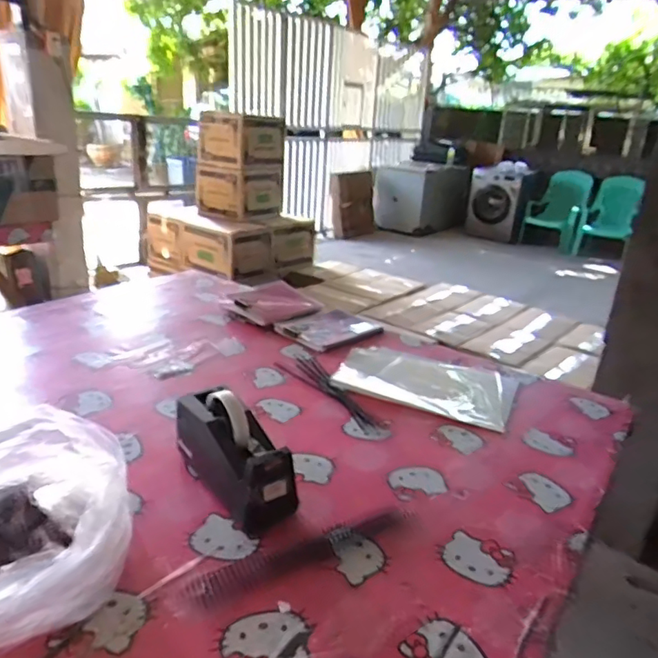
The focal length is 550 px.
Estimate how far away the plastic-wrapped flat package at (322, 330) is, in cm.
129.5
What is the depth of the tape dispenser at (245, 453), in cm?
71.7
